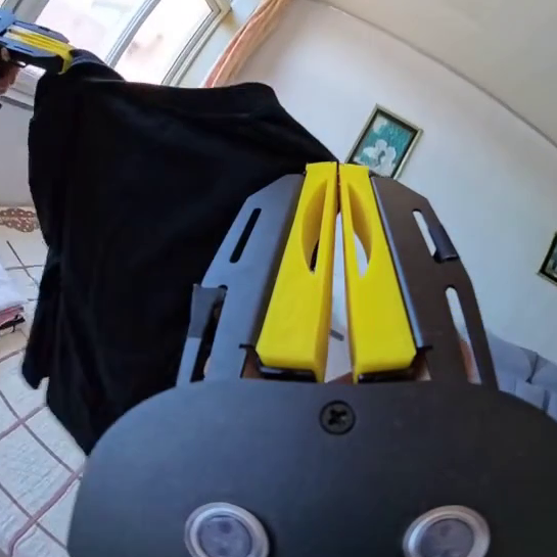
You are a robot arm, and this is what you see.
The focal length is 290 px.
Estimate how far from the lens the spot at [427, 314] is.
I'd say 6.6 centimetres.

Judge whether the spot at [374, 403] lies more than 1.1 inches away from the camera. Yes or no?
Yes.

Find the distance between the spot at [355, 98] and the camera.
It's 185.3 centimetres away.

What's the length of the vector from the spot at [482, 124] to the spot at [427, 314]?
That's roughly 248.8 centimetres.

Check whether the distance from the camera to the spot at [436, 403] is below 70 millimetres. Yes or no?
Yes.

